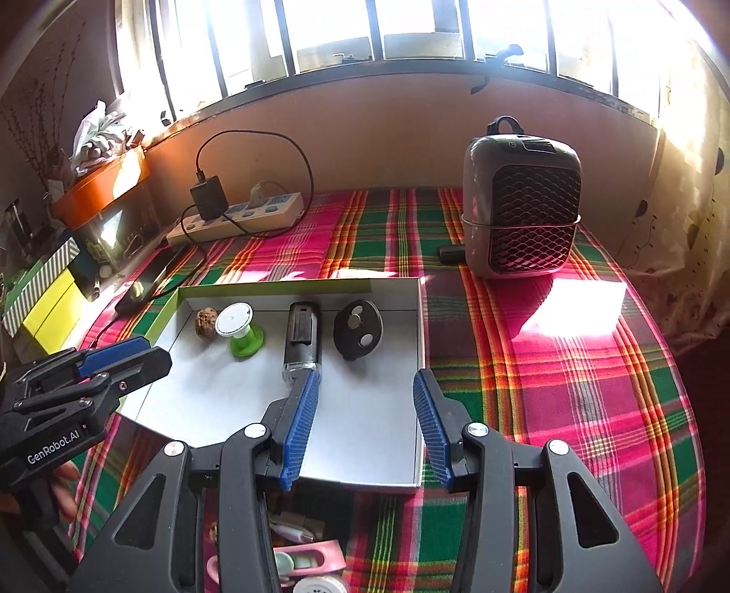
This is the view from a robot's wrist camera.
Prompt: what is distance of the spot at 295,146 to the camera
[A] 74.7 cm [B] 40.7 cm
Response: B

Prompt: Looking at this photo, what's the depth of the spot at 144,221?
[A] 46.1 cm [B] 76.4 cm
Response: A

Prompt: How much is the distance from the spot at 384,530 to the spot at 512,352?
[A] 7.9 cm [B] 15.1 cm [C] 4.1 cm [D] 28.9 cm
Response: B

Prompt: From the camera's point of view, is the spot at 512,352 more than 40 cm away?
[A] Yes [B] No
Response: B

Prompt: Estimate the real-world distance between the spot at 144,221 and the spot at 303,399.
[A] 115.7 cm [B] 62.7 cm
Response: B

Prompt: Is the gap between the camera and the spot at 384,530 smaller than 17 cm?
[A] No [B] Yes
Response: B

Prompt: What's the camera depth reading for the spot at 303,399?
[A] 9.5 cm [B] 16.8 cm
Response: A

